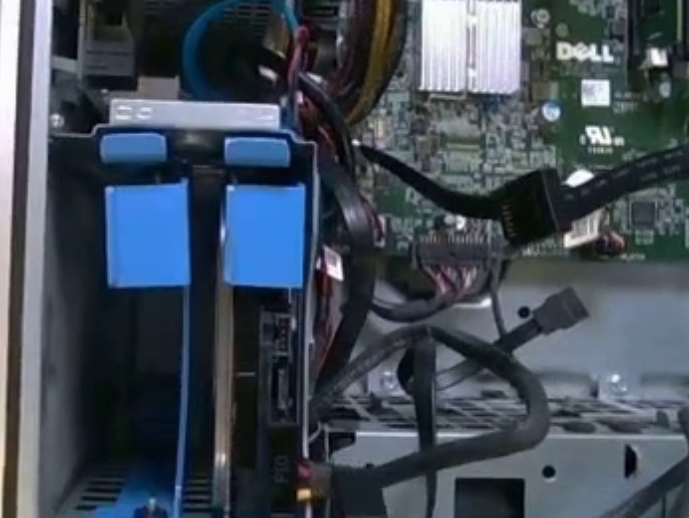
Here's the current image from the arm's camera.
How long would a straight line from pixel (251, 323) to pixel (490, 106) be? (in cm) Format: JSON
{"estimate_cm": 19.2}
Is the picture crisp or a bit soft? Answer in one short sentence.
The picture is a bit soft, with fine details slightly blurred.
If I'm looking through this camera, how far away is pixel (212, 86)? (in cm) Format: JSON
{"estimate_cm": 26.9}
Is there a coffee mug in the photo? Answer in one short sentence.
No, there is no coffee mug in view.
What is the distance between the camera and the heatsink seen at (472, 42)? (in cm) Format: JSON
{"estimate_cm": 34.6}
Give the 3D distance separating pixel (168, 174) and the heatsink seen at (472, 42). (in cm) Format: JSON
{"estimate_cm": 18.8}
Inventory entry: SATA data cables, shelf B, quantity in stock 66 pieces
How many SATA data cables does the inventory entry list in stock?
66 pieces
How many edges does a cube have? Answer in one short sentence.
A cube has twelve edges.
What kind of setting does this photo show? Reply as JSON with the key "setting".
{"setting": "inside of an open computer case"}
